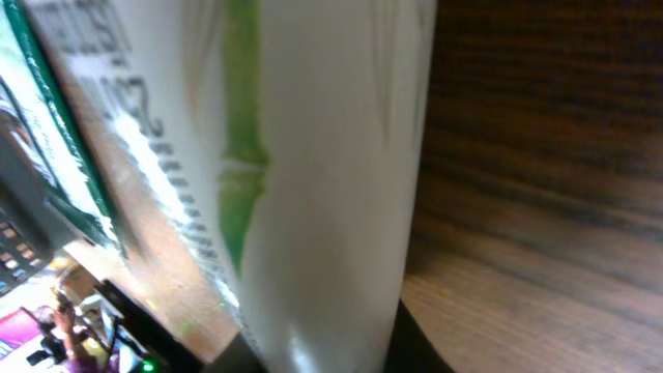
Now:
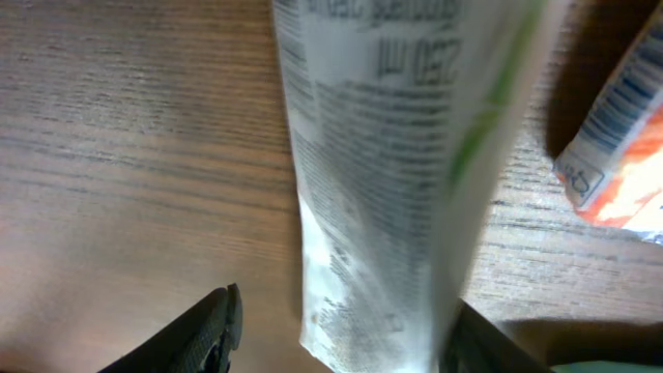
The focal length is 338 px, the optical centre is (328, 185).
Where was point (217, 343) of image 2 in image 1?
on the gripper
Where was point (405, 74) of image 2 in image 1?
moved
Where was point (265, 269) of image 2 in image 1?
out of view
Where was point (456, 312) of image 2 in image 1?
on the gripper
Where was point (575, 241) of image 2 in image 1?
out of view
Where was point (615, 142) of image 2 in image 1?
out of view
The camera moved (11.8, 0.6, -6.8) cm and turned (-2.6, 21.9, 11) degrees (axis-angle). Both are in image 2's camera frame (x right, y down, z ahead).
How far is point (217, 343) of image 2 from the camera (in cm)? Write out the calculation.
In image 1: it moves with the camera, so can't triangulate
Estimated depth ≈ 7.9 cm
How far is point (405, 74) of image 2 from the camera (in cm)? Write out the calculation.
In image 1: it moved, so can't triangulate
Estimated depth ≈ 7.4 cm
